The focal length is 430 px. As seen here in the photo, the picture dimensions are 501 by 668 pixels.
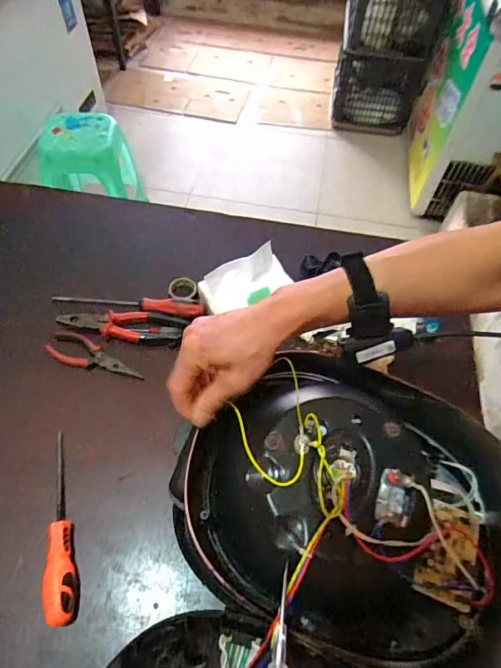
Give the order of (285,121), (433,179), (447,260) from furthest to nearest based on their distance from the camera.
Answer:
(285,121) → (433,179) → (447,260)

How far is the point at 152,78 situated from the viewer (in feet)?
8.080

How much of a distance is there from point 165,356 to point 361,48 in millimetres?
1982

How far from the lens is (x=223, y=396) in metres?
0.404

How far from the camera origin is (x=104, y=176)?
1.573 metres

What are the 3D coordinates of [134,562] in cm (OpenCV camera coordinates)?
(-13.9, 27.4, 51.6)

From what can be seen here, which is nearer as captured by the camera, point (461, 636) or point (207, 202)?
point (461, 636)

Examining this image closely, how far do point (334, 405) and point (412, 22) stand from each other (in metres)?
2.168

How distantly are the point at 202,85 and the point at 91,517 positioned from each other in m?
2.394

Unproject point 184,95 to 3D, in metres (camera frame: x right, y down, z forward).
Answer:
(-0.359, -1.299, 2.344)

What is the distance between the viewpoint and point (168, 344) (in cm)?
67.5

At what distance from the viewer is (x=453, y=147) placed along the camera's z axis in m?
1.601

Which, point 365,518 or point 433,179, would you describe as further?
point 433,179

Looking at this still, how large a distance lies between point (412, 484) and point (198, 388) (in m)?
0.215

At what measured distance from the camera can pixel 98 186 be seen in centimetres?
159.8

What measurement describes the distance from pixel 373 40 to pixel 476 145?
0.775 metres

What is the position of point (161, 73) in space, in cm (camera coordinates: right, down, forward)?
(-51.2, -150.0, 247.9)

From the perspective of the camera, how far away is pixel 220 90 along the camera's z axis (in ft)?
7.639

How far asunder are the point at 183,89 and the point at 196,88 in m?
0.076

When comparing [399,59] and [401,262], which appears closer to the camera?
[401,262]

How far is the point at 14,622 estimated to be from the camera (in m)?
0.488

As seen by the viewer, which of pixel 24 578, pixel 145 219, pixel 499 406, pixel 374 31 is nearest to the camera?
pixel 24 578

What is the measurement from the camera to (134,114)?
2.230 metres
